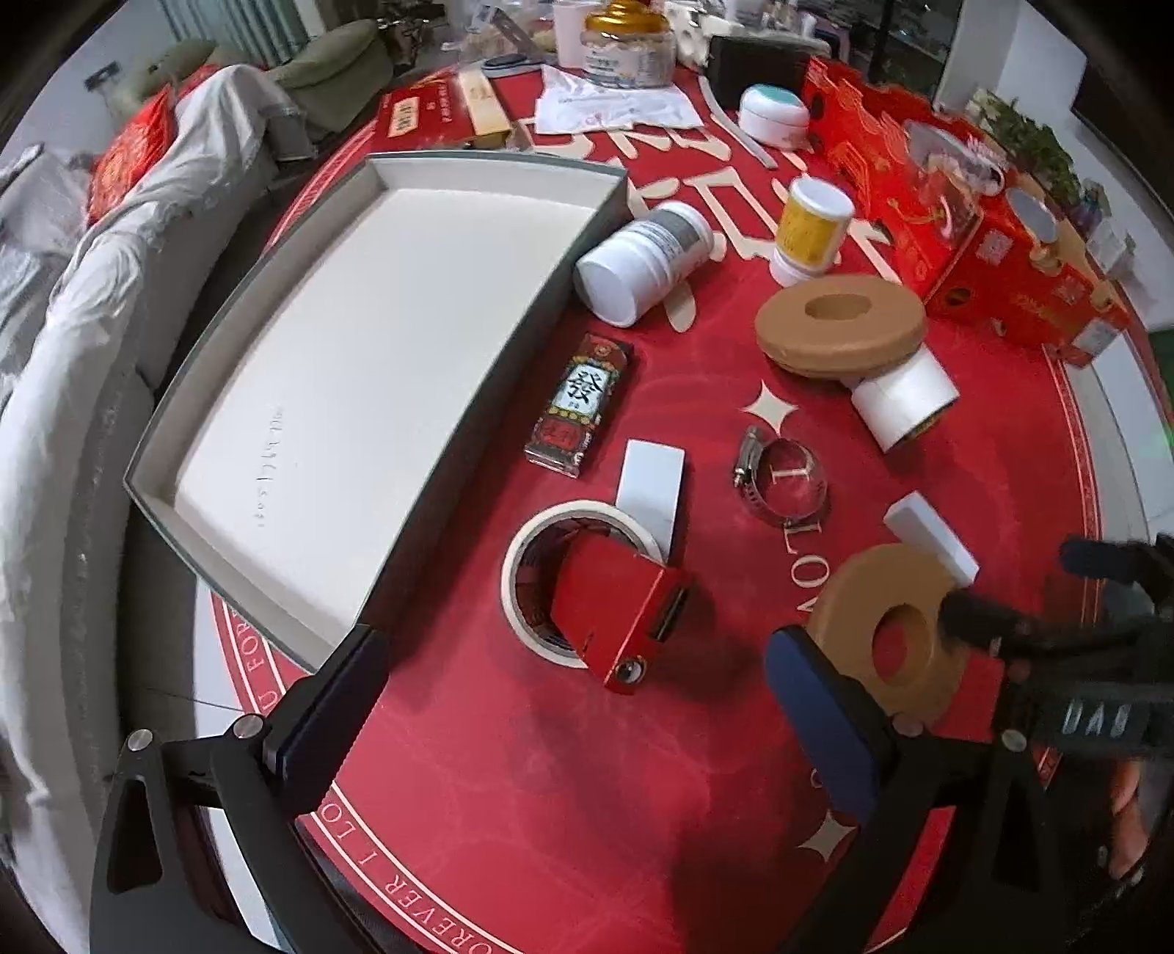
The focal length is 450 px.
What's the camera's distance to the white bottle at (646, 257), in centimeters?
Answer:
~17.9 centimeters
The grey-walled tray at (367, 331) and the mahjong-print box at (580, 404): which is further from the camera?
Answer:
The grey-walled tray
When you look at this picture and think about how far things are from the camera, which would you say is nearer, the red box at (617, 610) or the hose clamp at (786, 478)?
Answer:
The red box
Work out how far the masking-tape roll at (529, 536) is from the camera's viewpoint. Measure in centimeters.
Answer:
~14.3 centimeters
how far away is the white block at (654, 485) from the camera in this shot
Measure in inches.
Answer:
~6.7 inches
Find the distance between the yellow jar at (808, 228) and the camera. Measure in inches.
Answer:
~6.7 inches
